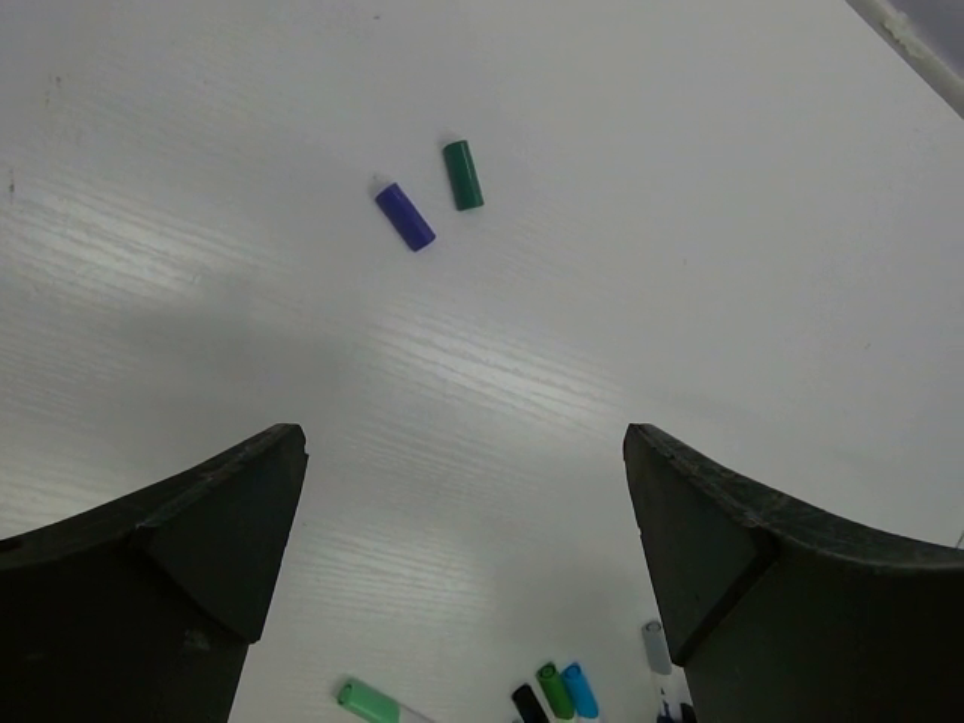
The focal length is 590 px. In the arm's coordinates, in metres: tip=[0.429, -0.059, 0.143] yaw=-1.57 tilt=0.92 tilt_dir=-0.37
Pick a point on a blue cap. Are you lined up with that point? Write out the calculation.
Blue cap: pixel (577, 686)
Going straight down, the gripper lands at: (353, 394)
Gap right in the image ≈ 0.123 m
Gap up in the image ≈ -0.171 m
Image right, in the arm's axes = (cos(yaw), sin(yaw)) = (cos(-1.57), sin(-1.57)) = (0.001, -1.000)
Image up, in the arm's axes = (-sin(yaw), cos(yaw)) = (1.000, 0.001)
Move = gap right × image right + gap up × image up = 0.123 × (0.001, -1.000) + (-0.171) × (1.000, 0.001) = (-0.171, -0.123) m
New position = tip + move = (0.429, -0.059) + (-0.171, -0.123) = (0.258, -0.182) m
Length of the move = √((-0.171)² + (-0.123)²) = 0.211 m
Lined up (within 0.02 m)? 0.211 ≥ 0.02, so no
